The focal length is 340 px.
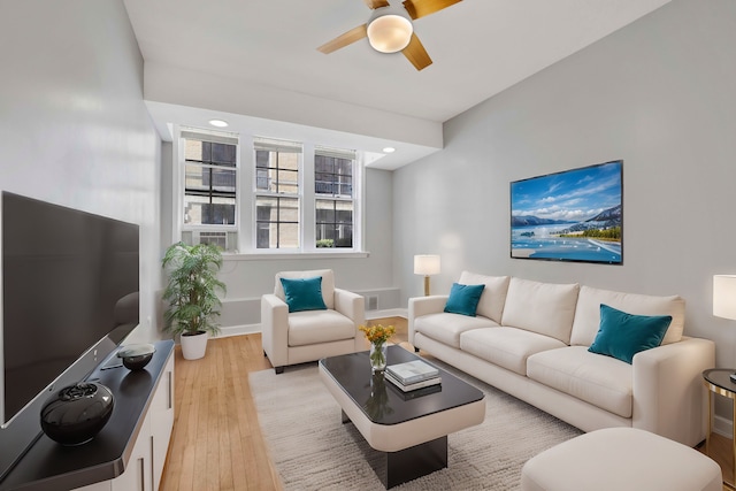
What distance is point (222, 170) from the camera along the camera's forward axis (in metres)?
4.64

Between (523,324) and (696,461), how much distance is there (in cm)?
179

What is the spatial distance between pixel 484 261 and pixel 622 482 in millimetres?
2987

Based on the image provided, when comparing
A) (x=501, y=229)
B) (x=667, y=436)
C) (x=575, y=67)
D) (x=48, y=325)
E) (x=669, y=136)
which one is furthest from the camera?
(x=501, y=229)

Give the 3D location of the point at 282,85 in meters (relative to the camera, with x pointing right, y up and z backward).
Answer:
(-0.92, 1.72, -3.62)

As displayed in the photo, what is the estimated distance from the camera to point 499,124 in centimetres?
381

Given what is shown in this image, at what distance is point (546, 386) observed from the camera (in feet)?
7.57

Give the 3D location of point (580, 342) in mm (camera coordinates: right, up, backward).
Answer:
(1639, -746, -2594)

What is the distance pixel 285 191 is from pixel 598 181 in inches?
153

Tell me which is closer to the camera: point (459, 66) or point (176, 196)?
point (459, 66)

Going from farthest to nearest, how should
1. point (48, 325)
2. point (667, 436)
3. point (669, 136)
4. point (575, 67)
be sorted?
point (575, 67) → point (669, 136) → point (667, 436) → point (48, 325)

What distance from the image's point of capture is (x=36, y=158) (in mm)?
1255

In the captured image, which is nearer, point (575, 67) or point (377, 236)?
point (575, 67)

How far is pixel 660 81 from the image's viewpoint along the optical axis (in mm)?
2469

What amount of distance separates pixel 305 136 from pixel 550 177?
9.24 feet

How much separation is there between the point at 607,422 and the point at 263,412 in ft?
7.34

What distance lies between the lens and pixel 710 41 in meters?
2.22

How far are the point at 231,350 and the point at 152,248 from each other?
141cm

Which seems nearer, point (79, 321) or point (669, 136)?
point (79, 321)

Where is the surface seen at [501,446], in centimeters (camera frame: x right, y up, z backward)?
(82, -122, -204)

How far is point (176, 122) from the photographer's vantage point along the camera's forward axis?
12.1 feet

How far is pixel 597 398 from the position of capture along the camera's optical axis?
1971mm

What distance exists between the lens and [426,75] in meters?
3.42
